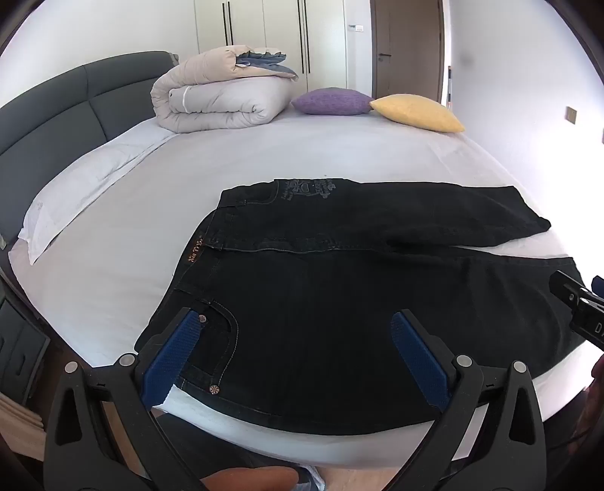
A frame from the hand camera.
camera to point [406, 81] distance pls 214.1 centimeters
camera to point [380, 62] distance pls 204.8 centimeters
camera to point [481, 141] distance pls 144.7 centimeters
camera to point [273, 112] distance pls 100.5 centimeters
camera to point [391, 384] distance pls 18.1 centimeters
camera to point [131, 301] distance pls 33.4 centimeters
